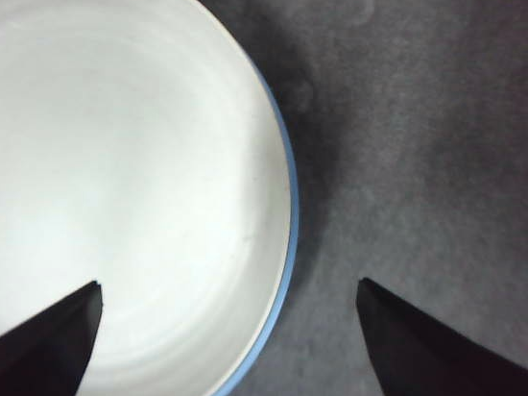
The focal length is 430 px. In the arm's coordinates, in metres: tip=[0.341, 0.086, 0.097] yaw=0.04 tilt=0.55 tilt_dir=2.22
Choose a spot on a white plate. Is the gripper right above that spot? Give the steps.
White plate: at (102, 140)
Spot straight below the gripper: (269, 275)
Error right in the picture ≈ -0.087 m
Error up in the picture ≈ 0.059 m
Picture right, in the arm's axes = (cos(yaw), sin(yaw)) = (cos(0.04), sin(0.04)) = (0.999, 0.040)
Picture up, in the arm's axes = (-sin(yaw), cos(yaw)) = (-0.040, 0.999)
Move = error right * picture right + error up * picture up = -0.087 * (0.999, 0.040) + 0.059 * (-0.040, 0.999) = (-0.089, 0.055) m
Goal = tip + move = (0.341, 0.086) + (-0.089, 0.055) = (0.252, 0.141) m
Length of the move = sqrt((-0.089)^2 + 0.055^2) = 0.105 m
Lined up (within 0.02 m)? 0.105 >= 0.02, so no
